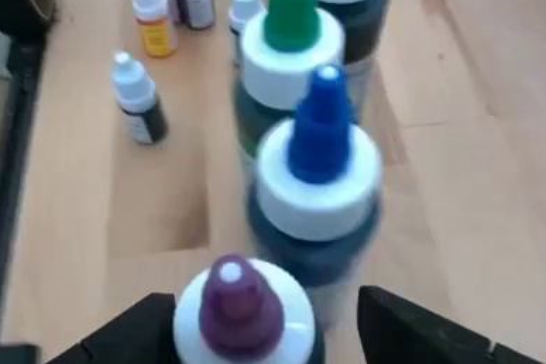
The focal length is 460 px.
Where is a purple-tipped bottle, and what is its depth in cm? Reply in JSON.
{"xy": [246, 335], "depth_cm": 8.1}
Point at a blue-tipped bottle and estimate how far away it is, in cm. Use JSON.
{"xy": [318, 168], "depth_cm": 9.7}
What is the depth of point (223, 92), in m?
0.242
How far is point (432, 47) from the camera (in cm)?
24.2
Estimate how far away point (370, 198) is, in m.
0.105
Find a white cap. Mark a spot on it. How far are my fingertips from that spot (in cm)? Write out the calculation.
Where the fingertips would meet: at (269, 304), depth ≈ 10.9 cm
White cap: at (133, 83), depth ≈ 19.9 cm
Ahead = object depth - fingertip depth = 19.9 - 10.9 = 9.0 cm
Right of the fingertips ≈ -5.0 cm
Down from the fingertips ≈ -8.0 cm
Straight-line distance = √(ahead² + right² + down²) = √(9.0² + (-5.0)² + (-8.0)²) = 13.0 cm
